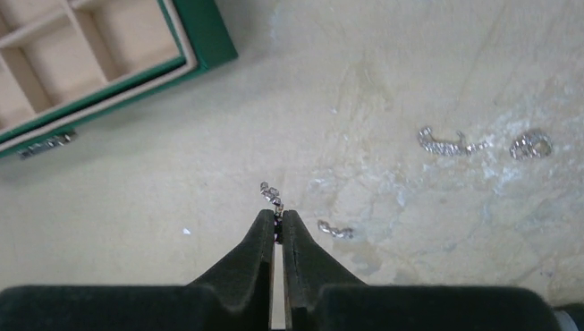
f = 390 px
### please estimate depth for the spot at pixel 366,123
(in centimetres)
24.7cm

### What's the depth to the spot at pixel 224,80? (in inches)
9.8in

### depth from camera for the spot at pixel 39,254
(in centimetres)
32.0cm

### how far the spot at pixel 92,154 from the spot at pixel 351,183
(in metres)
0.188m

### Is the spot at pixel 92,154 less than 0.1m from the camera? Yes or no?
No

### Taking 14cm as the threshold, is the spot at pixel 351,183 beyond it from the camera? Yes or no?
Yes

